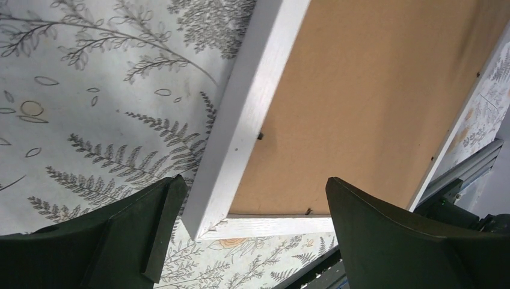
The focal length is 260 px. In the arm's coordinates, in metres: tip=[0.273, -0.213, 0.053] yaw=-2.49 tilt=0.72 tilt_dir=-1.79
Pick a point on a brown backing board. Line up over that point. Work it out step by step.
Brown backing board: pixel (388, 55)
Going straight down, the gripper lands at: (237, 168)
Gap right in the picture ≈ 0.145 m
Gap up in the picture ≈ 0.059 m
Picture right, in the arm's axes = (cos(yaw), sin(yaw)) = (cos(-2.49), sin(-2.49)) = (-0.795, -0.606)
Picture up, in the arm's axes = (-sin(yaw), cos(yaw)) = (0.606, -0.795)
Move = gap right × picture right + gap up × picture up = 0.145 × (-0.795, -0.606) + 0.059 × (0.606, -0.795) = (-0.080, -0.135) m
Goal = tip + move = (0.273, -0.213) + (-0.080, -0.135) = (0.193, -0.348) m
Distance to move = √((-0.080)² + (-0.135)²) = 0.157 m
Lined up before moving (within 0.02 m)? 0.157 ≥ 0.02, so no
